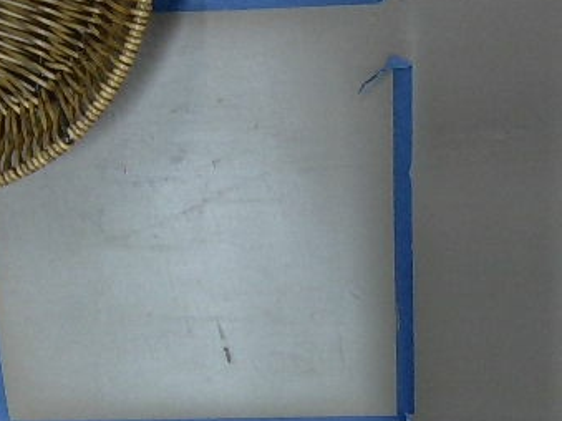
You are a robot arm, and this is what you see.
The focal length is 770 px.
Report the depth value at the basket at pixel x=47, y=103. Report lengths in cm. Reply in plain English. I'd say 39 cm.
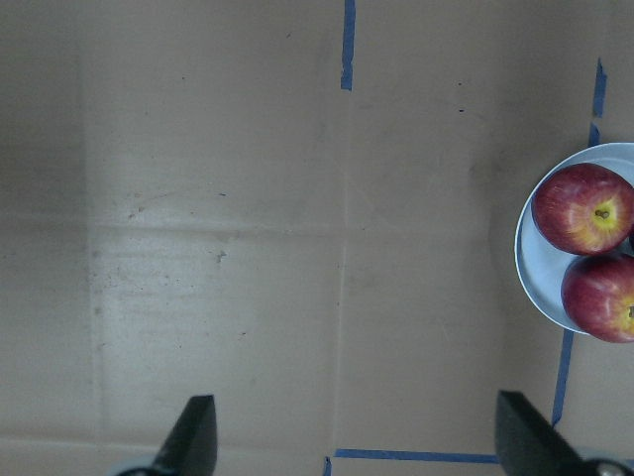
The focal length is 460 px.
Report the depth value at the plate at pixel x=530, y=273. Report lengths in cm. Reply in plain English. I'd say 45 cm.
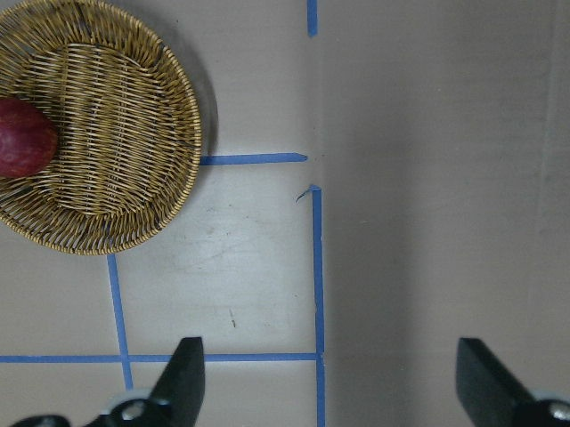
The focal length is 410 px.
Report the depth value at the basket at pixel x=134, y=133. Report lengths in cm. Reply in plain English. I'd say 43 cm.
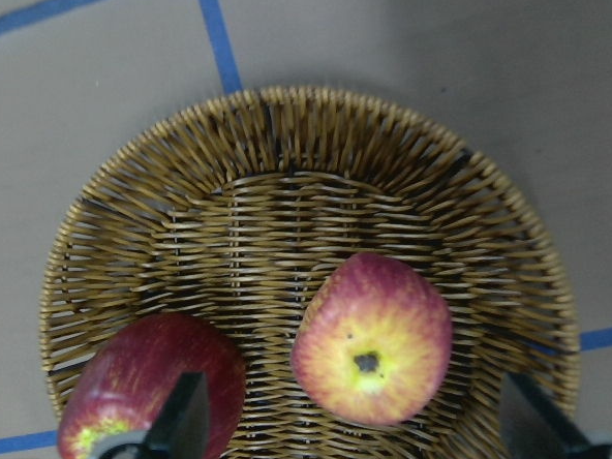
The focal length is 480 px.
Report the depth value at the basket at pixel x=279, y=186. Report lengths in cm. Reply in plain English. I'd say 24 cm.
